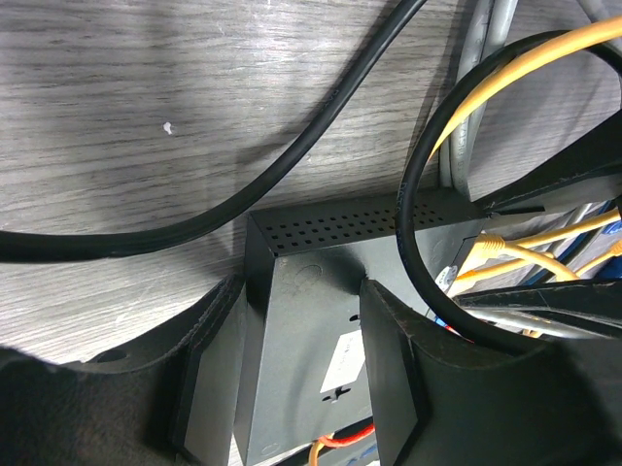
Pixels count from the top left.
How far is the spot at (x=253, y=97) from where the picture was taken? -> 0.111 meters.
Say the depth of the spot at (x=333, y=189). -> 0.151 meters.
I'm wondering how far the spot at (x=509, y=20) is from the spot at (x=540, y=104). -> 0.079 meters.
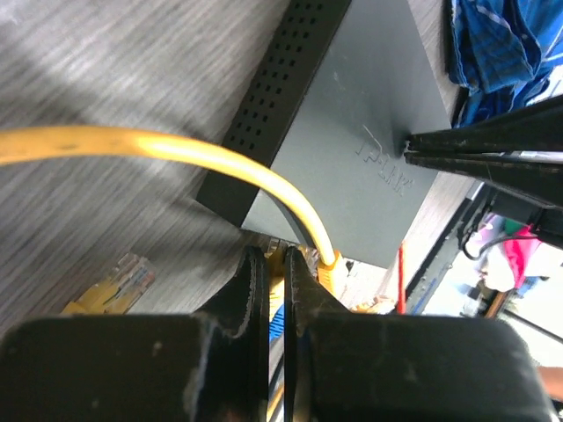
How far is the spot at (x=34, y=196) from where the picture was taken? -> 0.085 meters.
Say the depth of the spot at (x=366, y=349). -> 0.032 meters.
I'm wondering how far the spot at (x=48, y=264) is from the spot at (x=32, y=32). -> 0.058 meters.
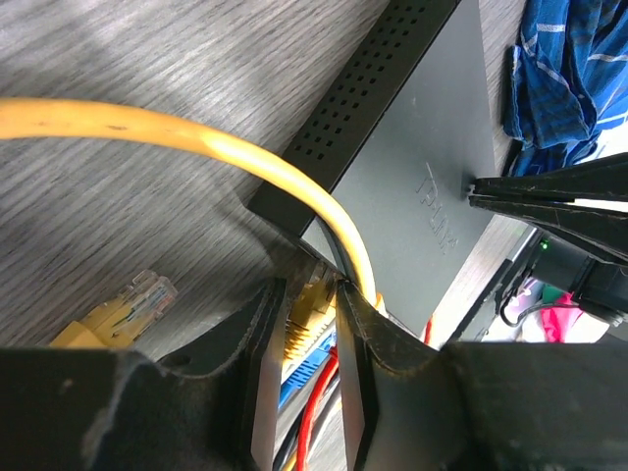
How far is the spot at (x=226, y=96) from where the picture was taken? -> 0.103 meters.
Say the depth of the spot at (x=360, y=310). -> 0.107 meters.
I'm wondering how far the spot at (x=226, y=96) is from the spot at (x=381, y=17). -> 0.065 meters.
